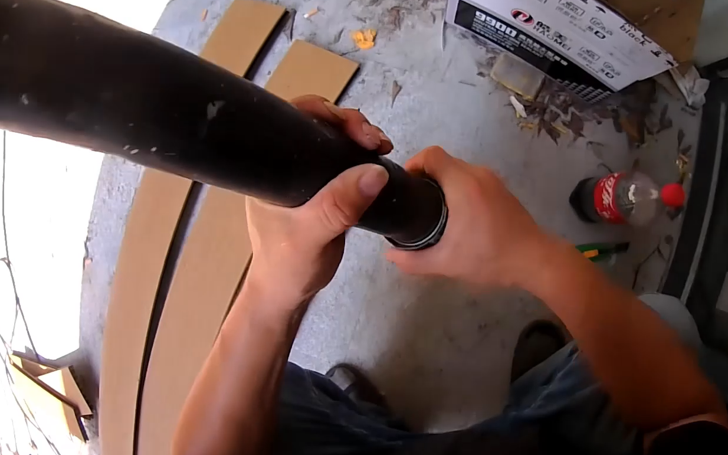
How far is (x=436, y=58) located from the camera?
26.65 inches

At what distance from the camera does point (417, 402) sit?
691 mm

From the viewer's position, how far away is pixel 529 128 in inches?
25.91

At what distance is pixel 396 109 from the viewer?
68.6 centimetres

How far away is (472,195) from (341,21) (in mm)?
618

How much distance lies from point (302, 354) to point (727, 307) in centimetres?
87.0

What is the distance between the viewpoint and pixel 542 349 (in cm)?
64.1

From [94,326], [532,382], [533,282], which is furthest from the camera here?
[94,326]

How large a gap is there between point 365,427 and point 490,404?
399 millimetres

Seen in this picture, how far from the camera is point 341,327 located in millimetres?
709

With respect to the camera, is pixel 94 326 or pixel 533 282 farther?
pixel 94 326

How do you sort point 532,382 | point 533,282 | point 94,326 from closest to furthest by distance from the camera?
point 533,282
point 532,382
point 94,326

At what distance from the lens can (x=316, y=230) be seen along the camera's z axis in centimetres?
18.5

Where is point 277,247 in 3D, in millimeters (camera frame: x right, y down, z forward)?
(-50, 10, 205)

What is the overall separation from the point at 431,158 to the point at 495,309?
487mm

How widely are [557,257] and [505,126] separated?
0.491 meters

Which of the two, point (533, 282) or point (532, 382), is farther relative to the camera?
point (532, 382)

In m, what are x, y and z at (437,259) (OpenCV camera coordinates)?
(0.057, 0.024, 0.281)

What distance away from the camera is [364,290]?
0.701 meters

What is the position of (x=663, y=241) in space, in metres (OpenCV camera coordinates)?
(0.669, 0.011, 0.621)

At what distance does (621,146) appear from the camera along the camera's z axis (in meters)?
0.630

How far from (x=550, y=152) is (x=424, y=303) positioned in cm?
39.6
